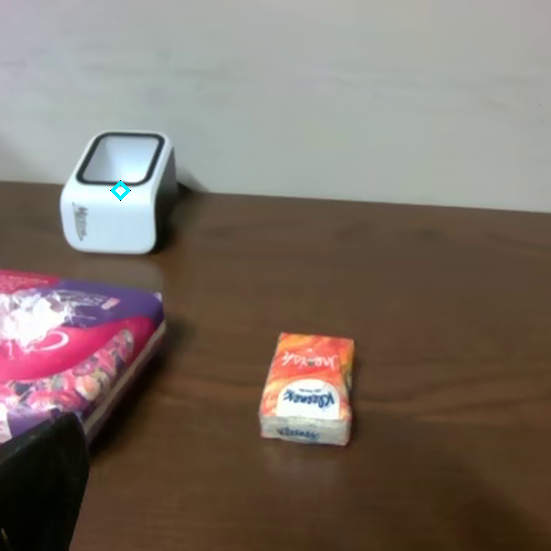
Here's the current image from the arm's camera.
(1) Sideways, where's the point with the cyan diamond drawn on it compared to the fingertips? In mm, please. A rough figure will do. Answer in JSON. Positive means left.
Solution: {"left_mm": 192}
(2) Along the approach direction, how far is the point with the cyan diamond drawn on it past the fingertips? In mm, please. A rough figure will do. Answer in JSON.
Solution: {"answer_mm": 367}
